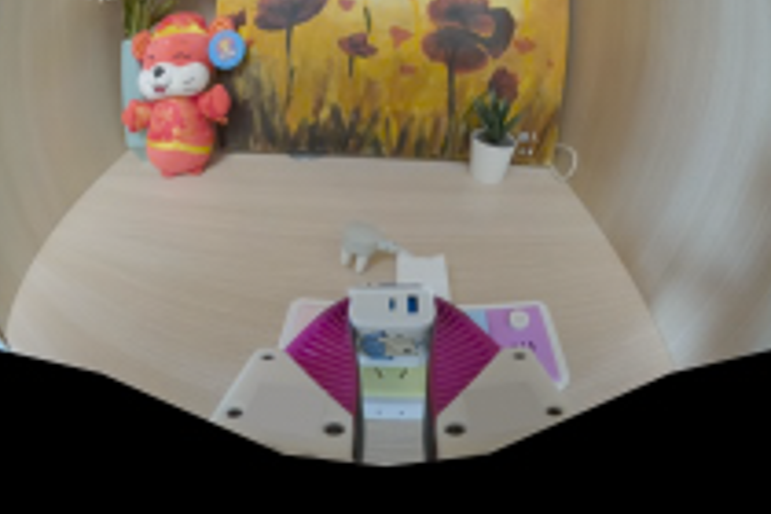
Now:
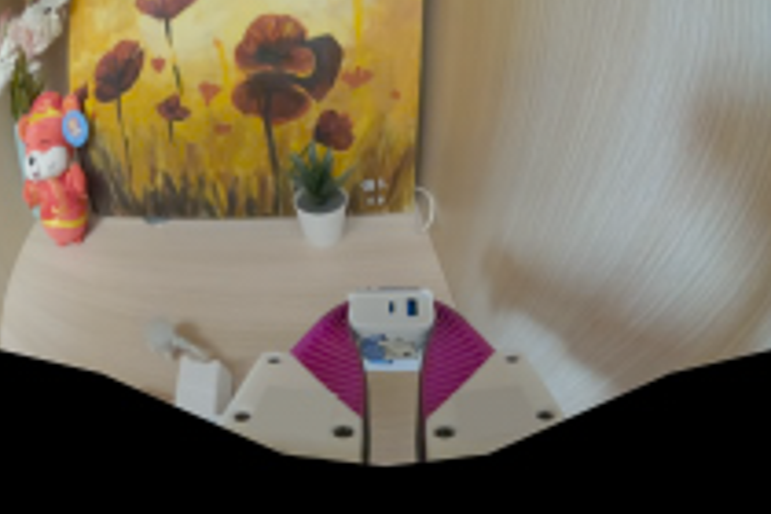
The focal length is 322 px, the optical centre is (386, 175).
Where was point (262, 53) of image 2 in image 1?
[452, 12]
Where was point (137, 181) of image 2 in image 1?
[295, 113]
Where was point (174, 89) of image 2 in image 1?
[362, 28]
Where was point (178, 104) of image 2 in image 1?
[364, 42]
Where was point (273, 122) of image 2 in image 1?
[456, 71]
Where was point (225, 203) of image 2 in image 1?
[395, 141]
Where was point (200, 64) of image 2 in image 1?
[392, 10]
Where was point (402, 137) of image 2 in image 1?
[552, 99]
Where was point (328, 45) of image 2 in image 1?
[504, 16]
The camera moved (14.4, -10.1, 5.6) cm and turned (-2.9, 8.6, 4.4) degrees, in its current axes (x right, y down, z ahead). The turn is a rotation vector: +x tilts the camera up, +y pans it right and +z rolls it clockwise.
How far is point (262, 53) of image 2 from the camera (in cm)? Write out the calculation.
In image 1: (452, 12)
Lens distortion: too large to triangulate
Depth: about 30.7 cm
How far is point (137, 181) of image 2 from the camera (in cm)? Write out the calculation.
In image 1: (295, 113)
Lens distortion: too large to triangulate
Depth: about 33.6 cm
